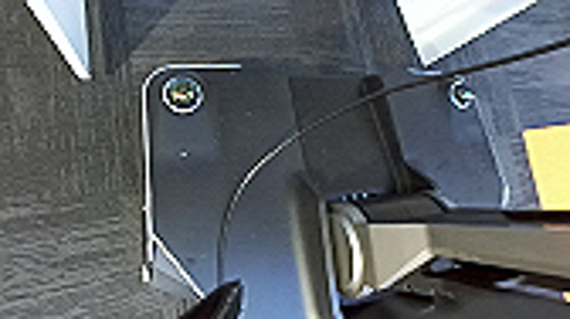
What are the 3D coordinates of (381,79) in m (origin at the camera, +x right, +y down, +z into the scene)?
(0.194, -0.170, 0.585)

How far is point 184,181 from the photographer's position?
16.33 inches

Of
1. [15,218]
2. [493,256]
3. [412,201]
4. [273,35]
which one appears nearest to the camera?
[493,256]

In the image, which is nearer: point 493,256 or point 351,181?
point 493,256

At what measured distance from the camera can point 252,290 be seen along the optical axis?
1.317 feet

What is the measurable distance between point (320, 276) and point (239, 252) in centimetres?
11.5

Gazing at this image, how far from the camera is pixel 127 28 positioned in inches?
27.64

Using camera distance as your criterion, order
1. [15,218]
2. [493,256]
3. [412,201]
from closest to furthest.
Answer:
[493,256], [412,201], [15,218]

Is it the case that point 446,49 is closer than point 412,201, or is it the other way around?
point 412,201

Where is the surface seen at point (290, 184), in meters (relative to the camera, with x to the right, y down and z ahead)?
(0.014, 0.026, 0.460)

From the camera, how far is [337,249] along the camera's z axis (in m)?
0.41

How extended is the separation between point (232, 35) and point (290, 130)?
434 millimetres

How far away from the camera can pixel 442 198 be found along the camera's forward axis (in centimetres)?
44.5

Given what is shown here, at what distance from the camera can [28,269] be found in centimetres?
59.8

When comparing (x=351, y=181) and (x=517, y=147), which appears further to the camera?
(x=517, y=147)

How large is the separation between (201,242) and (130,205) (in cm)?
35.0

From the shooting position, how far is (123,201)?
2.174ft

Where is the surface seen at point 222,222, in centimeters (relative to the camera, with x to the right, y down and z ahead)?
(-8.0, 7.4, 41.5)

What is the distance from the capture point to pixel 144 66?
705 mm

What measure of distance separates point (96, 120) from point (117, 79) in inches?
4.05

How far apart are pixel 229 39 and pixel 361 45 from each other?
40.0 centimetres

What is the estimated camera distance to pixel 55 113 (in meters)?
0.64

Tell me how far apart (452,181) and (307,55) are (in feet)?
1.67
